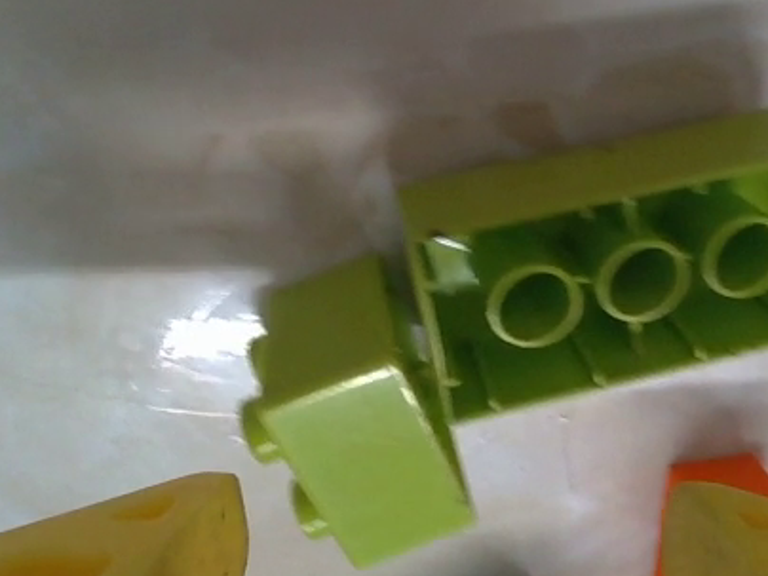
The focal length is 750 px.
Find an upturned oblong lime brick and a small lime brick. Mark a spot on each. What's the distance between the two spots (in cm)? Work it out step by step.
Upturned oblong lime brick: pixel (635, 274), depth ≈ 11.1 cm
Small lime brick: pixel (354, 436), depth ≈ 9.6 cm
Offset in the image plane ≈ 4.5 cm
Depth offset = 11.1 − 9.6 = 1.5 cm
Straight-line distance = √(offset in the image plane² + depth offset²) = √(4.5² + 1.5²) = 4.7 cm
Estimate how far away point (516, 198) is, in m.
0.103
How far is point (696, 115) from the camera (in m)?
0.121
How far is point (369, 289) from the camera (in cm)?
11.0
